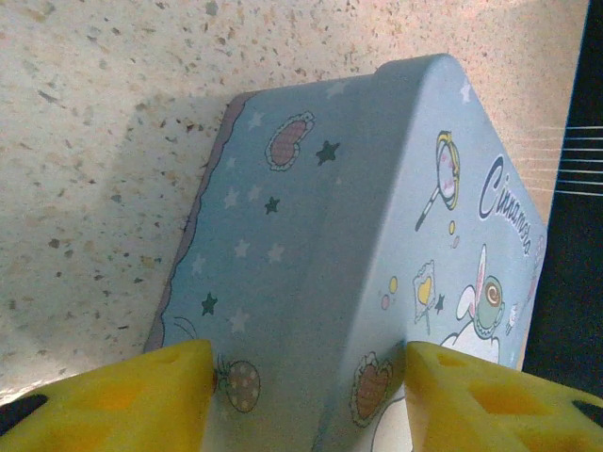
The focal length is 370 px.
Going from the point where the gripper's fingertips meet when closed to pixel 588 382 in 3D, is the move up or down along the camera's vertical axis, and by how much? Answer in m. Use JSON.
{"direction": "down", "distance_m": 0.233}

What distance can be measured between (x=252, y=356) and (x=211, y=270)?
0.095 feet

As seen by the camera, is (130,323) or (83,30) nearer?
(83,30)

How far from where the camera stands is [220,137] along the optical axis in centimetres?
12.3

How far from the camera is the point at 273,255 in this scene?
0.293 feet

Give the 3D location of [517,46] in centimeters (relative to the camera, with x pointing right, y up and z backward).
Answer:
(20.9, 17.3, -35.0)

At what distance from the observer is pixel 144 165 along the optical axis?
11.1 cm

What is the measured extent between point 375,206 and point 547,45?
1.626 feet

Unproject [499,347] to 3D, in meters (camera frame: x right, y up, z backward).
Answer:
(0.086, -0.053, -0.157)

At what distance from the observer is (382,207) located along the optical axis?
7.4cm

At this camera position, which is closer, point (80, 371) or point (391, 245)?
point (391, 245)

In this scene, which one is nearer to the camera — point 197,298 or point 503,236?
point 197,298

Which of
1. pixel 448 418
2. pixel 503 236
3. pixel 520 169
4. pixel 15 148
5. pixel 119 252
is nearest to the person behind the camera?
pixel 448 418

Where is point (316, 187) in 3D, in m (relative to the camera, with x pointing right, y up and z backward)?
(0.003, 0.009, -0.087)

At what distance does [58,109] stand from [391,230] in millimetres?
88

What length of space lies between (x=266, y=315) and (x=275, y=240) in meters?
0.018

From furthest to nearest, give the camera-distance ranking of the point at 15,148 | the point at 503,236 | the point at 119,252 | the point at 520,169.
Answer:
the point at 520,169 > the point at 503,236 > the point at 119,252 > the point at 15,148

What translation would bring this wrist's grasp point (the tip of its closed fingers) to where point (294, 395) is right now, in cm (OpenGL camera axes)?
(-0.3, 0.0, 1.8)

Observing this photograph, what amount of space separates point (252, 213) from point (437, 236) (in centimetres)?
4.8

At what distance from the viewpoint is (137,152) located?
0.358 feet

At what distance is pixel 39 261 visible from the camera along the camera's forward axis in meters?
0.095

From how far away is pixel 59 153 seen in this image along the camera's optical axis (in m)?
0.095

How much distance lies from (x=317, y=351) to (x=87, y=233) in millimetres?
73

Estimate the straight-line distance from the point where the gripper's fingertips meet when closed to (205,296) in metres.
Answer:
0.033

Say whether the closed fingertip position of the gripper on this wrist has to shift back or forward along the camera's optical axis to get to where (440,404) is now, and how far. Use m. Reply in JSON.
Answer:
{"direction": "back", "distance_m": 0.024}

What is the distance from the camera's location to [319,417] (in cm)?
7.0

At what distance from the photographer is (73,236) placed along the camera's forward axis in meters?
0.100
